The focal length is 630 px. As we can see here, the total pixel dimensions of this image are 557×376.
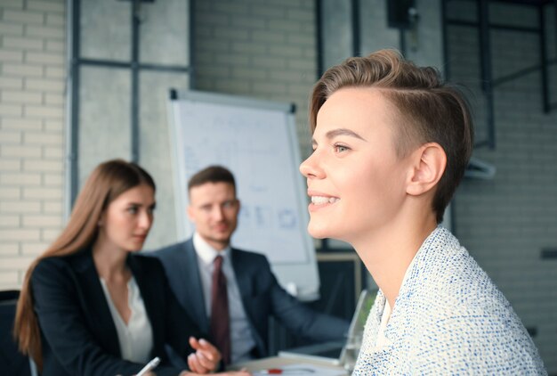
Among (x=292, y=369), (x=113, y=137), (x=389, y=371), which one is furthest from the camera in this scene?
(x=113, y=137)

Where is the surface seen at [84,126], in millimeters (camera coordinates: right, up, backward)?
(-1203, 384, -3928)

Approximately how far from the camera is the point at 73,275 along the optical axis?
6.91 feet

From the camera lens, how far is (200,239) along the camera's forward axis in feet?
9.88

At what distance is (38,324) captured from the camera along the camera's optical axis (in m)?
2.02

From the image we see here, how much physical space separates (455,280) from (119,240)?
1.62m

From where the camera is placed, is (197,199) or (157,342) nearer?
(157,342)

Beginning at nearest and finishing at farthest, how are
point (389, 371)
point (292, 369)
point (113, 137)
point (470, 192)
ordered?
point (389, 371) < point (292, 369) < point (113, 137) < point (470, 192)

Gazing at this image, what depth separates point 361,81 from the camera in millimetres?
1140

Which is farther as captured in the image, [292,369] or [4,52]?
[4,52]

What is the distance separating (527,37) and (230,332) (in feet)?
15.1

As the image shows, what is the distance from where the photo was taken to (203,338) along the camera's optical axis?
8.00 feet

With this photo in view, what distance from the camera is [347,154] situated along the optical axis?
104cm

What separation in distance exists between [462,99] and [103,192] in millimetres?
1496

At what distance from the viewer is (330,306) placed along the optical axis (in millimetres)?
4602

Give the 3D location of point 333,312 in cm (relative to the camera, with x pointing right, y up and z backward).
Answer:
(40, -91, -461)

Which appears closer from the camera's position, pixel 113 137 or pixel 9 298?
pixel 9 298

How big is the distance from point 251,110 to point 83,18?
1.21 metres

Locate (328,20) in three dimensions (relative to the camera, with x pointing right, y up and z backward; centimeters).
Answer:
(40, 133, -505)

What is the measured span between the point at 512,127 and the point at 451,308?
5.46 m

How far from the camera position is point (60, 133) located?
4332 mm

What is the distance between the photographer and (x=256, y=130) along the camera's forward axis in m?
4.20

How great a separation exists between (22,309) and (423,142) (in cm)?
147
